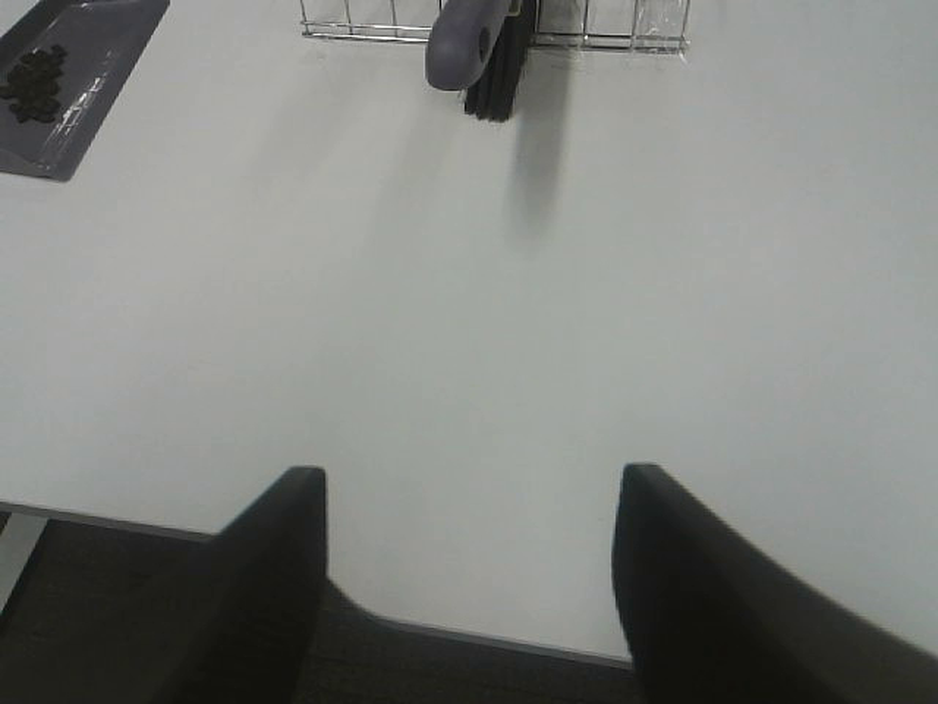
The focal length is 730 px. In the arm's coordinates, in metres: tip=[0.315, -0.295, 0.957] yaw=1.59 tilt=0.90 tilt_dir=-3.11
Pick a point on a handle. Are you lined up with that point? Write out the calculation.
Handle: pixel (463, 35)
Spot straight below the gripper: (467, 671)
Offset right in the picture ≈ 0.001 m
Offset up in the picture ≈ 0.262 m
Picture right, in the arm's axes = (cos(yaw), sin(yaw)) = (cos(1.59), sin(1.59)) = (-0.019, 1.000)
Picture up, in the arm's axes = (-sin(yaw), cos(yaw)) = (-1.000, -0.019)
Move = offset right × picture right + offset up × picture up = 0.001 × (-0.019, 1.000) + 0.262 × (-1.000, -0.019) = (-0.262, -0.004) m
New position = tip + move = (0.315, -0.295) + (-0.262, -0.004) = (0.053, -0.299) m
Distance to move = √((-0.262)² + (-0.004)²) = 0.262 m
Lined up (within 0.02 m)? 0.262 ≥ 0.02, so no
